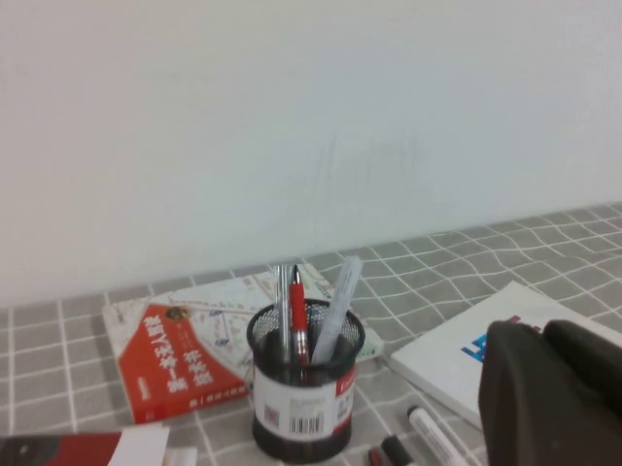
Prompt: Give an estimate of the distance between the slim grey-silver pen seen at [282, 310] and the red pen seen at [298, 320]. I need it in inches. Number only.
Response: 0.6

Prompt: Estimate the real-world distance between the white marker seen at [339, 306] and point [48, 102]. I need it in inches. Number only.
Response: 13.7

Prompt: Work out how far point [306, 160] is from the camera's viewpoint. I need it in inches. Number only.
Response: 27.8

Prompt: I'd like the distance from the camera to the white marker seen at [339, 306]. I need it in inches. Number only.
Response: 18.2

